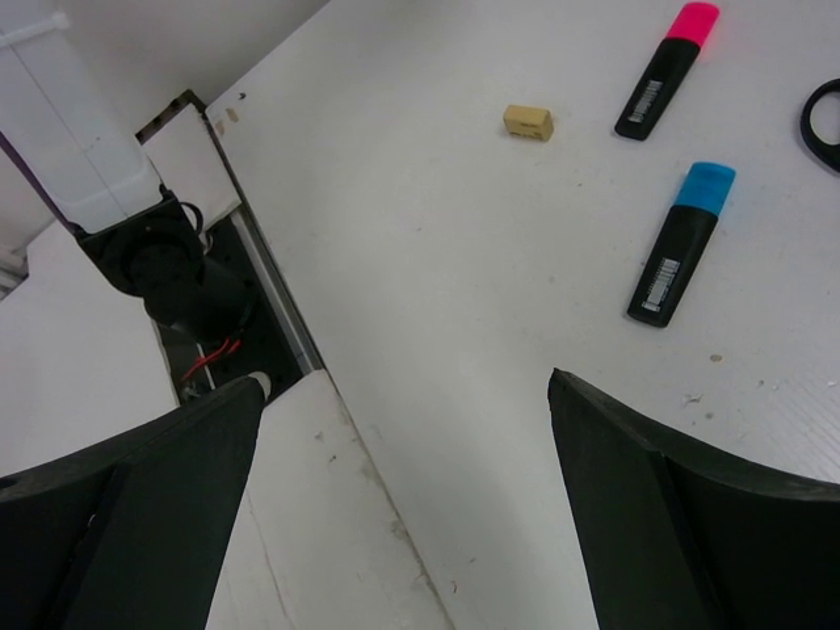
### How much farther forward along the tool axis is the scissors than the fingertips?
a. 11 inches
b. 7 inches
b

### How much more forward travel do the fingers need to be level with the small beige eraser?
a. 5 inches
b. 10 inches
b

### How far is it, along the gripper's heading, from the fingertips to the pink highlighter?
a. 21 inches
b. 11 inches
b

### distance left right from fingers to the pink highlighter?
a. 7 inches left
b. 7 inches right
b

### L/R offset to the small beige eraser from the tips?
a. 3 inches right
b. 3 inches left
a

